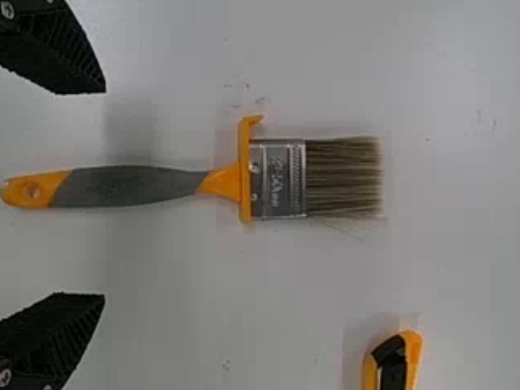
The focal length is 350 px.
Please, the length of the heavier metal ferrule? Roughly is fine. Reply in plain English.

In real life, the heavier metal ferrule is about 2 inches long.

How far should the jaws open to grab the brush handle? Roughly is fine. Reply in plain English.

Measured across, the brush handle comes to 1 inch.

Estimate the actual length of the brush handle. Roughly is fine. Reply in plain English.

End to end, the brush handle spans about 4 inches.

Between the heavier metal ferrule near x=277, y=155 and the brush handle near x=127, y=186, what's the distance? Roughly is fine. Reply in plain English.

A string stretched from the heavier metal ferrule near x=277, y=155 to the brush handle near x=127, y=186 would measure 4 inches.

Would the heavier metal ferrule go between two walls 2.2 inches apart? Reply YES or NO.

YES

